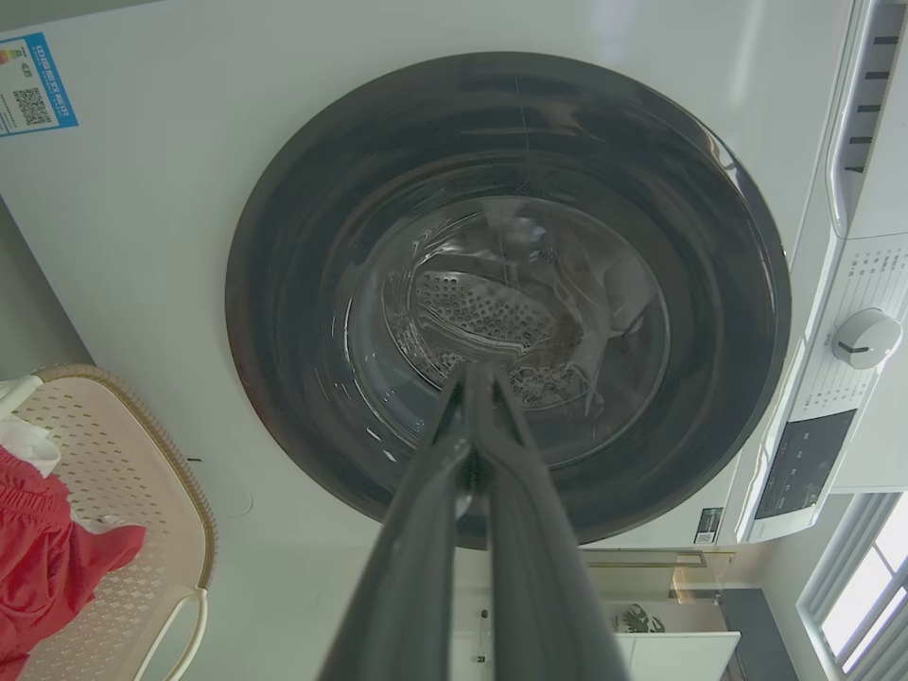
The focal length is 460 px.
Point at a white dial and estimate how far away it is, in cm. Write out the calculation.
Location: (870, 332)
Opposite edges: (851, 365), (883, 313)
Apparent span = sqrt((883 - 851)^2 + (365 - 313)^2) = 61 px
Physical span: about 5.5 cm
Depth = focal length * physical span / apparent span = 460 * 5.5 / 61 = 41.5 cm
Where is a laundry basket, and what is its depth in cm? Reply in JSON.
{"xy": [122, 471], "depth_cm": 44.5}
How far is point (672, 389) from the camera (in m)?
0.418
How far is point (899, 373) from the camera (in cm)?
47.5
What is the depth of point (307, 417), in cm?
45.7
